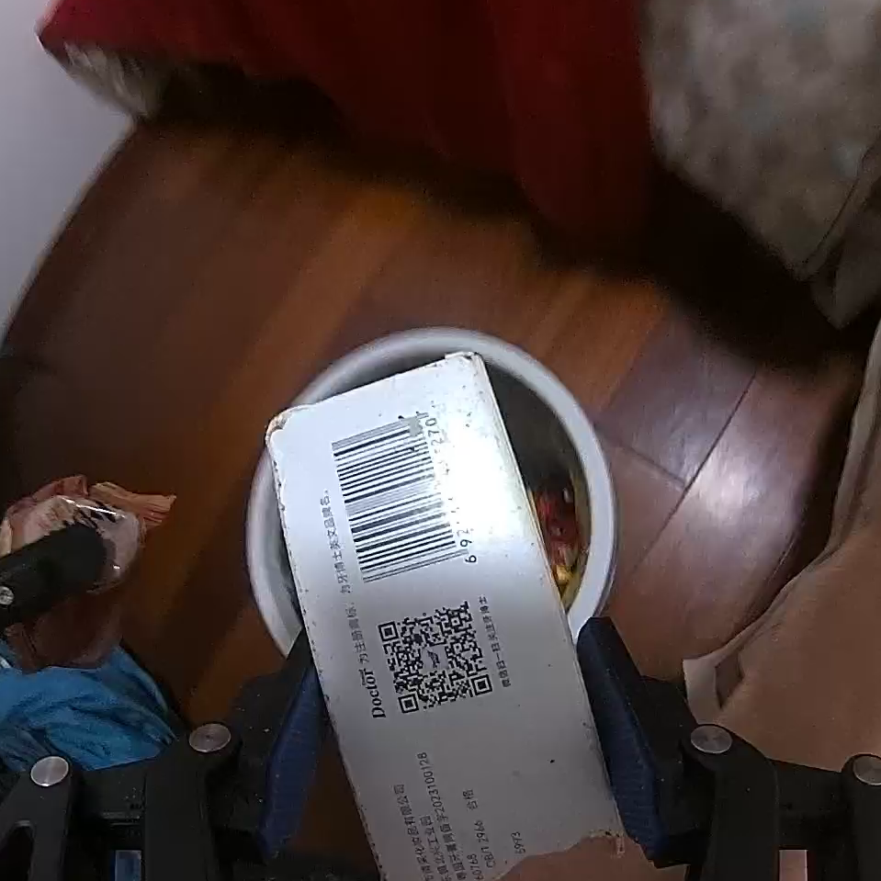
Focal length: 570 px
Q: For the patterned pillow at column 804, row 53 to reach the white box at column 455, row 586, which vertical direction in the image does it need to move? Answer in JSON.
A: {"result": "down"}
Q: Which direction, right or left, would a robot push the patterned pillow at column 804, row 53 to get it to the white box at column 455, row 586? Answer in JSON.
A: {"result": "left"}
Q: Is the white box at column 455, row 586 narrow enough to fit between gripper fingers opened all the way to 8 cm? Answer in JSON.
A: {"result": true}
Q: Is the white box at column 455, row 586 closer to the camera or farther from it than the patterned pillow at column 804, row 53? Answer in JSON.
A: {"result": "closer"}
